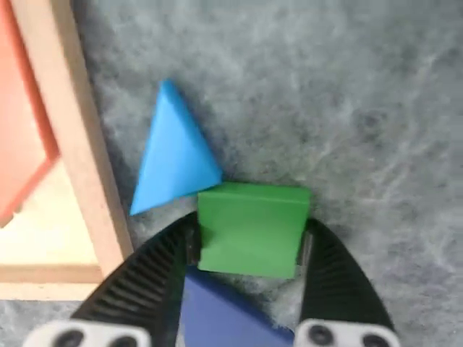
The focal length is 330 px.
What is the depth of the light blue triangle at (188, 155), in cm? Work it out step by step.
Real size ≈ 2.4 cm
Opposite edges: (145, 146), (217, 162)
Size in pixels = √((217 − 145)² + (162 − 146)²) = 74 px
Depth = focal length × real size ÷ size in pixels = 330 × 2.4 ÷ 74 = 10.7 cm
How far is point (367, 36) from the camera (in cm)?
9.1
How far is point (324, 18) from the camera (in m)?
0.090
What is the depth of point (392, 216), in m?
0.119
